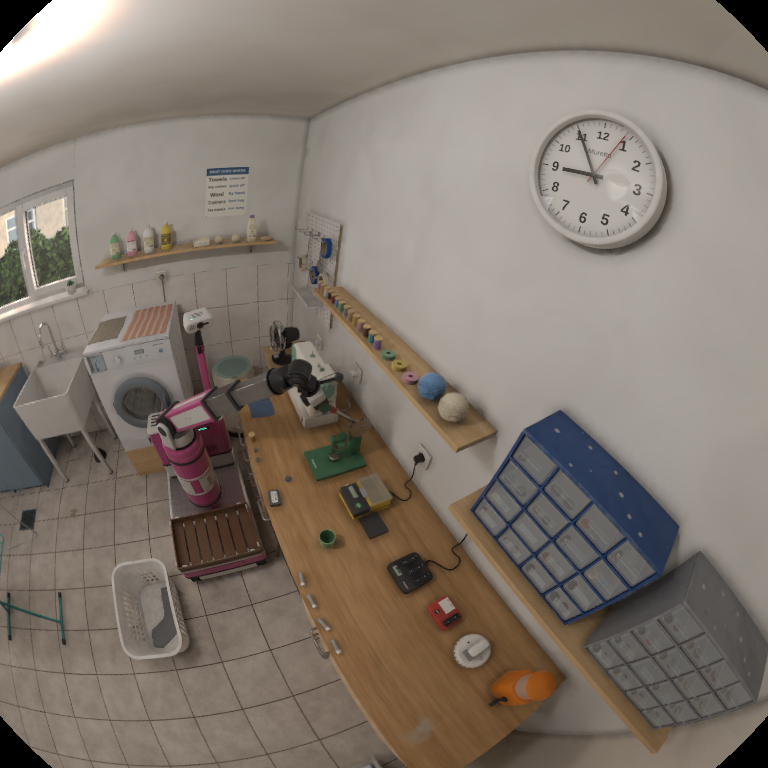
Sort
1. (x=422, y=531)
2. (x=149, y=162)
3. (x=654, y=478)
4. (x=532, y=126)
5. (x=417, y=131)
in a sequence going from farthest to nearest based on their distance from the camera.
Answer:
(x=149, y=162) → (x=422, y=531) → (x=417, y=131) → (x=532, y=126) → (x=654, y=478)

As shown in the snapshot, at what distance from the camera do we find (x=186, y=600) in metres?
1.234

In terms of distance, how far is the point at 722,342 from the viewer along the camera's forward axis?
0.929 ft

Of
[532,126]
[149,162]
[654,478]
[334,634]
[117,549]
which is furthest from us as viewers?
[117,549]

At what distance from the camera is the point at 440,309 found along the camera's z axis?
927mm

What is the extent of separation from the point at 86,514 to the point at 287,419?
1954 millimetres

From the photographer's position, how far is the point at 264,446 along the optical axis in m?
1.263

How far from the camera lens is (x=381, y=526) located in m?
1.046

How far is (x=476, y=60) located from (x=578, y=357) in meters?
0.899

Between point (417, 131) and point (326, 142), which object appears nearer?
point (417, 131)

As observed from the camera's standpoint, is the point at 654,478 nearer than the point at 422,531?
Yes

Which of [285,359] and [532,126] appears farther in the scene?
[285,359]

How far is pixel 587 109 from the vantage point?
351 mm

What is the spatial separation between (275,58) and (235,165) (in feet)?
3.932

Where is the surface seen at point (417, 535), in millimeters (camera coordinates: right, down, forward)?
(126, 568, 1047)

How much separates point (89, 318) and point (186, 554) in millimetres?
1841

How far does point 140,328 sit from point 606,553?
225.2 cm

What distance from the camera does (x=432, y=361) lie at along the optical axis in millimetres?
1011

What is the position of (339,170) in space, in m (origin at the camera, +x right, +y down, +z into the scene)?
(-0.234, -1.122, 1.325)

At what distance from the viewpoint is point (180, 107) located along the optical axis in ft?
3.031

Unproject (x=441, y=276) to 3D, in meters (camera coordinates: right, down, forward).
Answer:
(0.177, -0.330, 0.890)

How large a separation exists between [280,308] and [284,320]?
12.2 cm

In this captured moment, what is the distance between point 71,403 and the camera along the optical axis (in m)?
1.267
